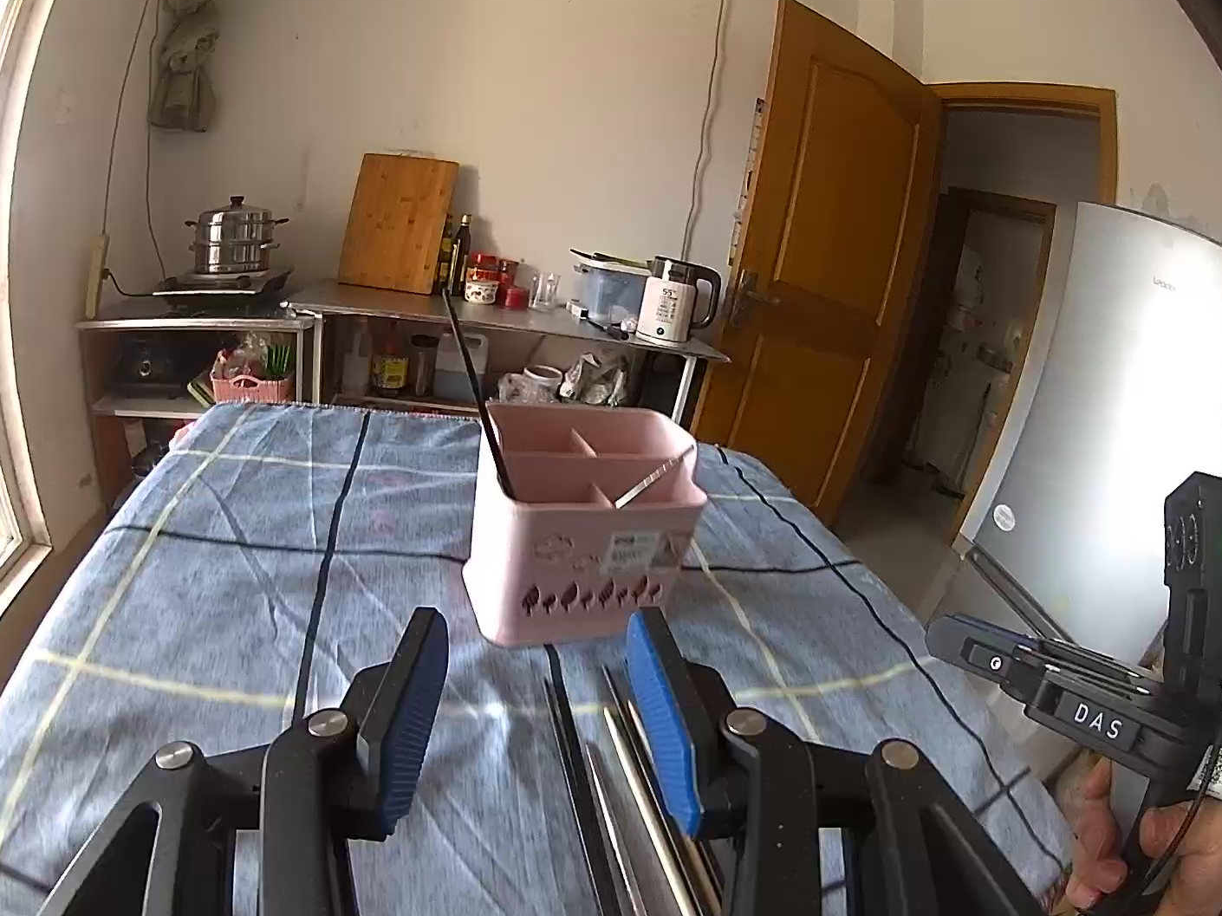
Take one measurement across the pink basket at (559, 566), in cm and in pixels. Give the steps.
Actual size ≈ 17.1 cm
Edges: (580, 638), (591, 408)
Apparent size = √((591 - 580)² + (638 - 408)²) = 230 px
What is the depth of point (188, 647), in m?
0.281
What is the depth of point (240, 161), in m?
1.298
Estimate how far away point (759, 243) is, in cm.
138.0
